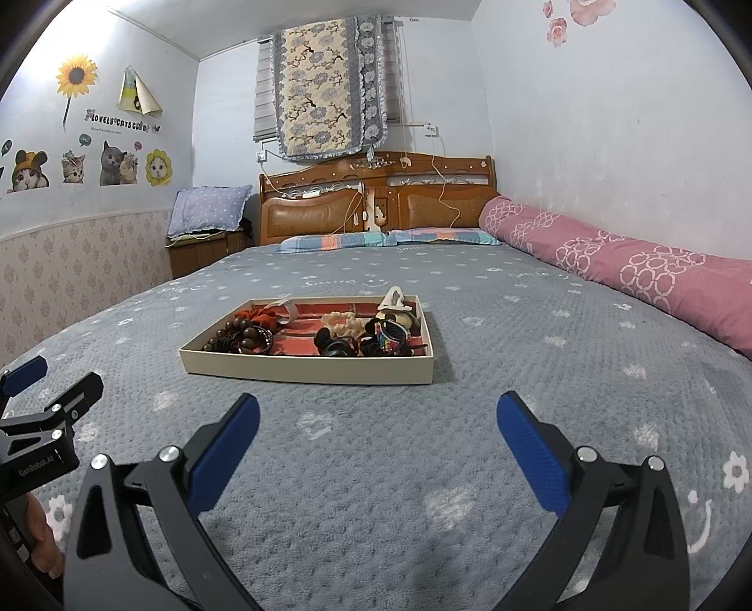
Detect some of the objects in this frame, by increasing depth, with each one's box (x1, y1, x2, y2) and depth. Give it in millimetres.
- beige storage box: [180, 296, 434, 385]; 305 mm
- black hair tie: [314, 327, 359, 357]; 341 mm
- beige scrunchie: [321, 312, 369, 339]; 414 mm
- colorful striped pillow: [277, 231, 397, 254]; 1593 mm
- colorful striped pillow: [390, 227, 501, 245]; 1624 mm
- floral curtain: [272, 16, 387, 161]; 1753 mm
- lavender pillow: [167, 185, 252, 237]; 1766 mm
- brown wooden nightstand: [165, 230, 254, 279]; 1799 mm
- brown wooden headboard: [259, 151, 499, 245]; 1949 mm

